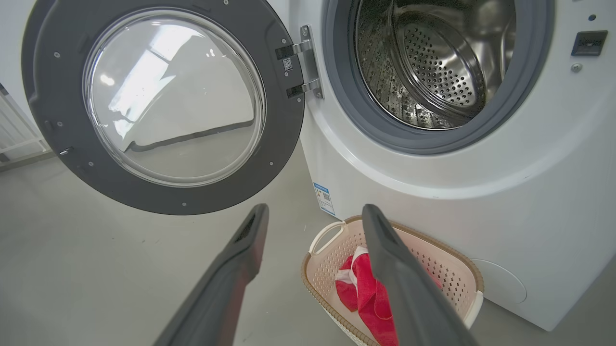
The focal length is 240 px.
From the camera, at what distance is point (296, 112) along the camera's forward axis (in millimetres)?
522

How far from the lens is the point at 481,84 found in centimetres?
59.3

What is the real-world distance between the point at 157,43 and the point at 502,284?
715 millimetres

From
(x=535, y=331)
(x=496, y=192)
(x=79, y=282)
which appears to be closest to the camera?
(x=496, y=192)

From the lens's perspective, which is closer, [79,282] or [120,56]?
[120,56]

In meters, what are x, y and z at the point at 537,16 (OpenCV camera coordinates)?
(0.239, -0.180, 0.225)

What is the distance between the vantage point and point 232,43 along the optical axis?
413mm

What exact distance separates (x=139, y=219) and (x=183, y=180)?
0.918 meters

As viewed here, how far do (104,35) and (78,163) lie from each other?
0.220 metres

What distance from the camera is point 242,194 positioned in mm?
561

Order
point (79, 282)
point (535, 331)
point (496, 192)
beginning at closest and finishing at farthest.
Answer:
1. point (496, 192)
2. point (535, 331)
3. point (79, 282)

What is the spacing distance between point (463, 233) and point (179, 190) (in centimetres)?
56.4

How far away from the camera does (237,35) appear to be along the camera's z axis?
0.415 meters

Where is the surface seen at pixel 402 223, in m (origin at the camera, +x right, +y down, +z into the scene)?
(0.215, 0.074, 0.528)

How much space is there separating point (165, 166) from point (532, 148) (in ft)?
1.849

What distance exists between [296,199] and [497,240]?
2.235ft

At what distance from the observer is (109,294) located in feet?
2.618

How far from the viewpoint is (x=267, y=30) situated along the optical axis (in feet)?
1.410

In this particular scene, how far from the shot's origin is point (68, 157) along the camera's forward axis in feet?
1.297

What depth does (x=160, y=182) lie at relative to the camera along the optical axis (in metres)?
0.439

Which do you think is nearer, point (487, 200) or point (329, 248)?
point (487, 200)

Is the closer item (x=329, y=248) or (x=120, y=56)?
(x=120, y=56)

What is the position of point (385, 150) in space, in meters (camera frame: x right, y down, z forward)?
(0.161, -0.083, 0.480)
